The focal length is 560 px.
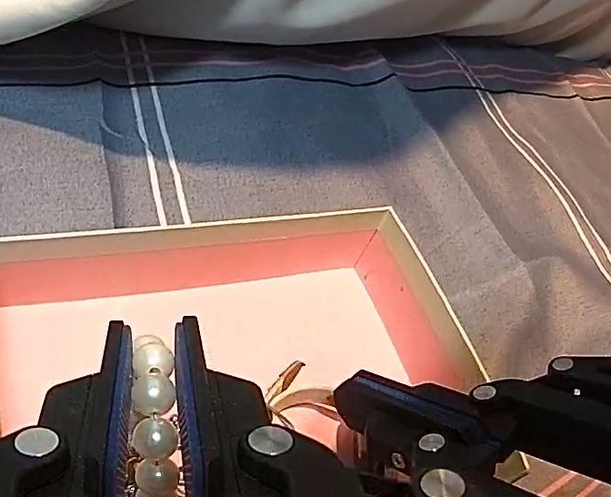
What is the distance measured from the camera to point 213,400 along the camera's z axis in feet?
0.316

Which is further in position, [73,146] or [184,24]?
[184,24]

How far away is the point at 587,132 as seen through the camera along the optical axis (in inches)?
19.89

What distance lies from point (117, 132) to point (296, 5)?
134 mm

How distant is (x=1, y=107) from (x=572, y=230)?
40.3 cm

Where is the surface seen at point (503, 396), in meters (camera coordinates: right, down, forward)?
(0.059, 0.043, 0.152)

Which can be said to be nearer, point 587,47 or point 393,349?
point 393,349

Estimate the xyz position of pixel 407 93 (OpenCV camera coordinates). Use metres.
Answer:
(0.083, -0.116, 0.420)

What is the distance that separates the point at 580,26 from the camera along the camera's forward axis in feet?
1.846

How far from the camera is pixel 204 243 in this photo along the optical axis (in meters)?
0.243

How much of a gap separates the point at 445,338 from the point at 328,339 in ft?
0.194

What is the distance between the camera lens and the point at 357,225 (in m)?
0.282

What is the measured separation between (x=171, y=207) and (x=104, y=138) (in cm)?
6.1

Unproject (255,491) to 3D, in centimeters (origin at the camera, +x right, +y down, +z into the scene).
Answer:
(-0.6, 3.6, 7.8)

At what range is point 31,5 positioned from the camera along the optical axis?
0.226 m

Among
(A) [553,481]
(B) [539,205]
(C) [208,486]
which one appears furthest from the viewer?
(B) [539,205]

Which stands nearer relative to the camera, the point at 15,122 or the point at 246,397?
the point at 246,397

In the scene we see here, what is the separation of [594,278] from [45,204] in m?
0.356

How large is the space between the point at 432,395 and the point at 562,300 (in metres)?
0.217

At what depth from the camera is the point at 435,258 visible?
0.333 meters

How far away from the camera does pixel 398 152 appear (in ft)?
1.257

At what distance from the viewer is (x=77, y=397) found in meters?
0.091

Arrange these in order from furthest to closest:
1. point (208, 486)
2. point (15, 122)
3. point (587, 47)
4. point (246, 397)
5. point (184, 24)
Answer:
point (587, 47)
point (184, 24)
point (15, 122)
point (246, 397)
point (208, 486)
